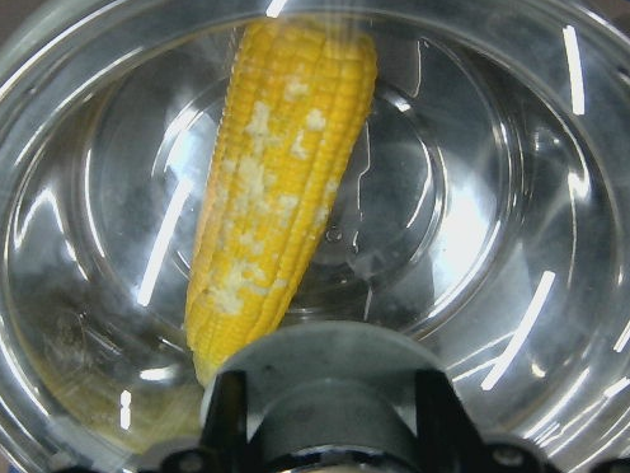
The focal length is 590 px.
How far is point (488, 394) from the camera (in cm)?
24.3
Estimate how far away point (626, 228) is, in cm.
19.4
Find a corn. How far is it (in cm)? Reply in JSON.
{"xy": [302, 76], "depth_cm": 18.9}
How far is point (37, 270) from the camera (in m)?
0.217
